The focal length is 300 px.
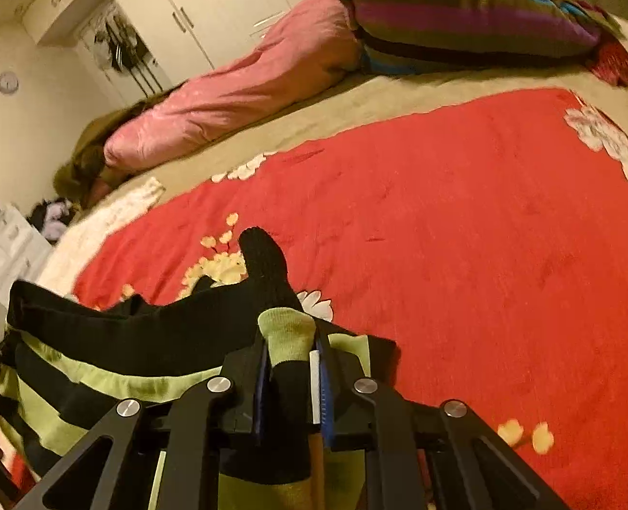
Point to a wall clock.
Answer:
[8, 82]

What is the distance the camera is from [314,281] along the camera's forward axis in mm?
234

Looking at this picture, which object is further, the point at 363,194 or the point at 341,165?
the point at 341,165

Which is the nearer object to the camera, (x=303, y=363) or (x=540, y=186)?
(x=303, y=363)

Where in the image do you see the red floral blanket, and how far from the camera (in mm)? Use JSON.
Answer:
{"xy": [463, 237], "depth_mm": 202}

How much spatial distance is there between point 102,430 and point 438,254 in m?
0.215

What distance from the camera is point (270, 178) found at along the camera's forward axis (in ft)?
1.190

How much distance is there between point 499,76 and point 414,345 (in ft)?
1.636

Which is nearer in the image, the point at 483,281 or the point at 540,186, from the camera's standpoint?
the point at 483,281

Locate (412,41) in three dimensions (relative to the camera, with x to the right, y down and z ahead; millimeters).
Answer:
(190, -389, 416)

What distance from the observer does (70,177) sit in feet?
2.563

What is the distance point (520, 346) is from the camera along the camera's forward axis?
136mm

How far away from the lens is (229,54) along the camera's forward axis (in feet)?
6.368

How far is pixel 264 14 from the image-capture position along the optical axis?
1729 mm

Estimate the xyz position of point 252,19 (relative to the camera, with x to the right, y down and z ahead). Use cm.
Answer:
(-44.3, -187.0, 174.5)

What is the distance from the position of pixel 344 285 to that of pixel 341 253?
1.31 inches

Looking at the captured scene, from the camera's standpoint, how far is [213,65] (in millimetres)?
1990

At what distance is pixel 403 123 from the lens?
1.127ft

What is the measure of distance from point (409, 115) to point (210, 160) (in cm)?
42.1
